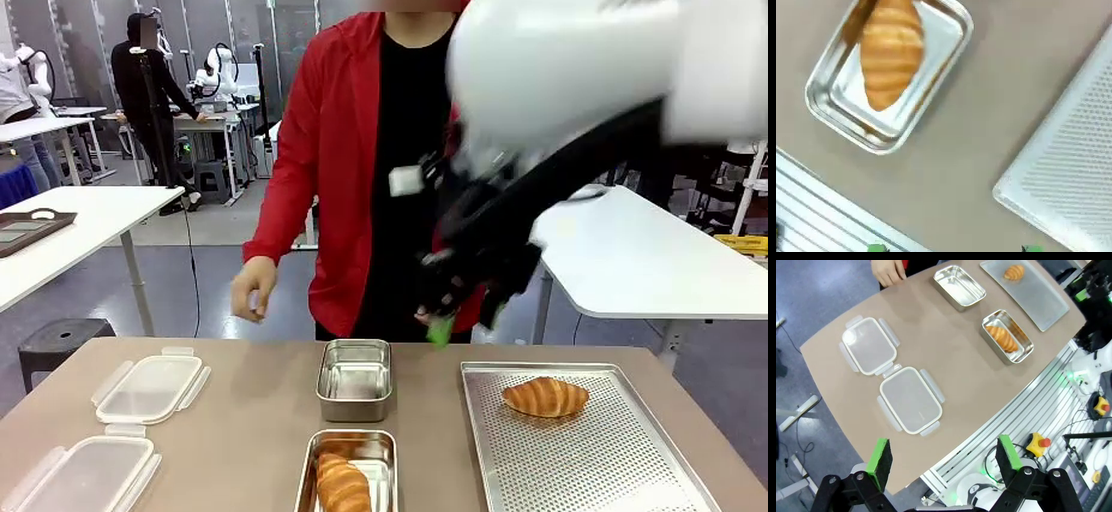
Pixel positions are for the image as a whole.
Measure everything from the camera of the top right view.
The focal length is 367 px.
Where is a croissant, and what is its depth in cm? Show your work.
Position in the image: (892, 45)
Edge pixels: (860, 49), (923, 42)
Size in the image = √((923 - 860)² + (49 - 42)²) = 63 px
Real size ≈ 7.1 cm
Depth = focal length × real size / size in the image = 367 × 7.1 / 63 = 41.4 cm
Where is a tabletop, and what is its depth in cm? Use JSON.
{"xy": [1037, 82], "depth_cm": 42.4}
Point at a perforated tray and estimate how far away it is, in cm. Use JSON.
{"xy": [1107, 175], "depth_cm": 44.5}
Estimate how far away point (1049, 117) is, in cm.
42.7
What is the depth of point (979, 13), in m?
0.41
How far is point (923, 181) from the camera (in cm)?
45.9
